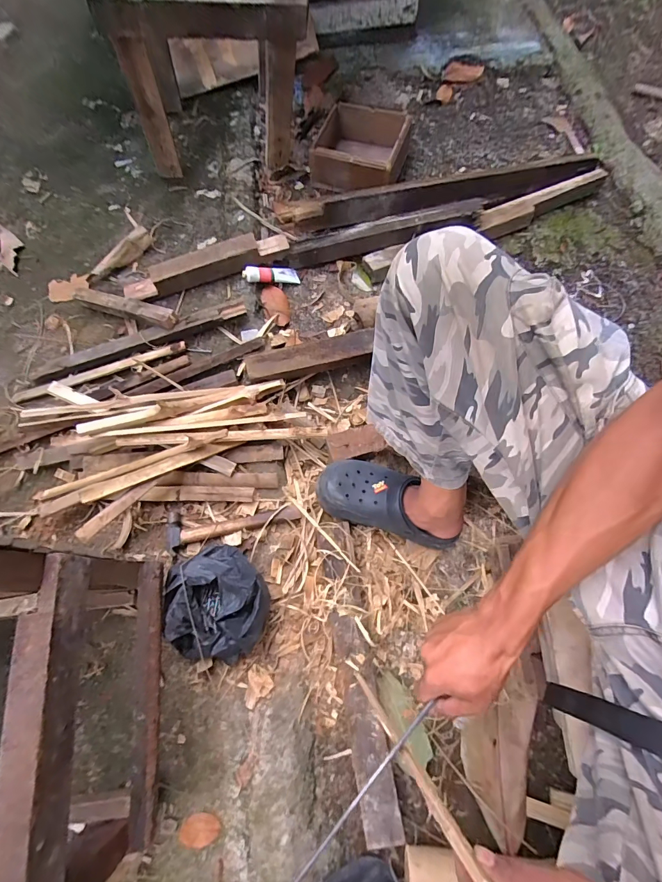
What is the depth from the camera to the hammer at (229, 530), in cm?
70.4
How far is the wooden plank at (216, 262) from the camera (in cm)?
90.5
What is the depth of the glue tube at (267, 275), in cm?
92.2
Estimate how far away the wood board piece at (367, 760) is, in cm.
58.3
